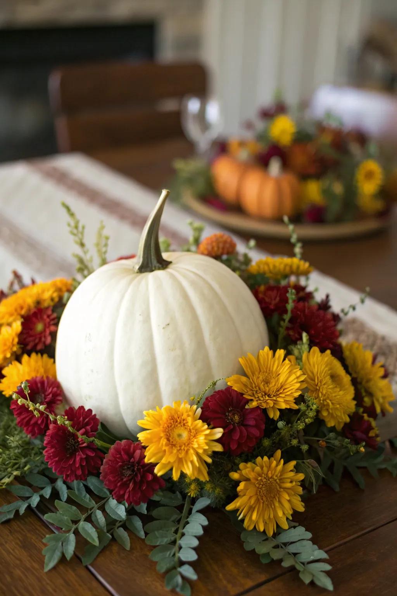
The width of the wine glass seen at (201,121) is 0.3 feet.
The longest side of the round wicker tray seen at (281,229) is approximately 1.2 feet.
Along the camera's viewing axis, the chair backrest seen at (120,102) is 9.0 feet out.
At full length, the chair backrest seen at (120,102) measures close to 1.3 feet.
